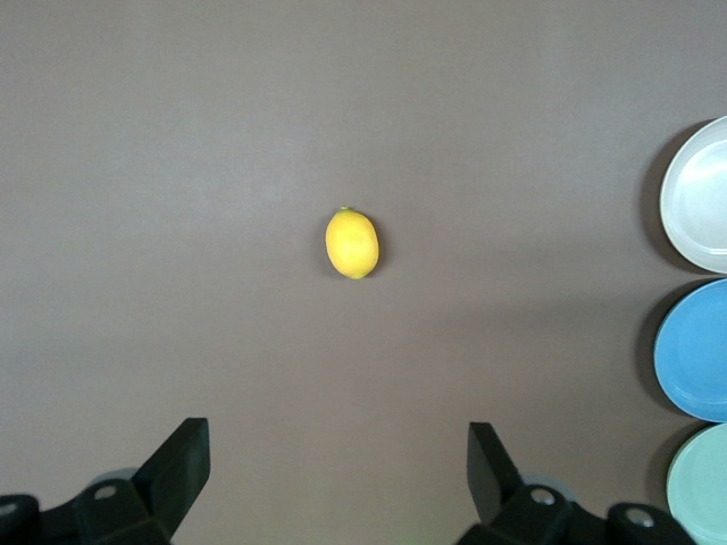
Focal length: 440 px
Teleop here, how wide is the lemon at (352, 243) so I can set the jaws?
64mm
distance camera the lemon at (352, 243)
539mm
